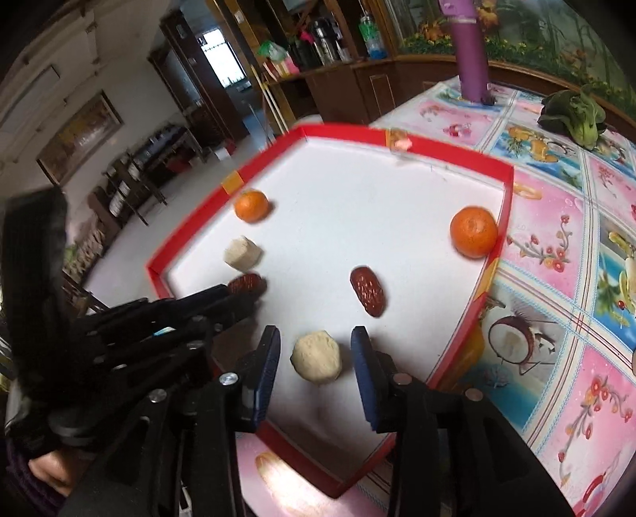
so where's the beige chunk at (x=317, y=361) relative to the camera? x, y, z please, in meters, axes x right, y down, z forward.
0.001, 0.043, 0.109
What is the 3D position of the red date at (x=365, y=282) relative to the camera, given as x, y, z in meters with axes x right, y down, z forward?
0.029, 0.008, 0.137
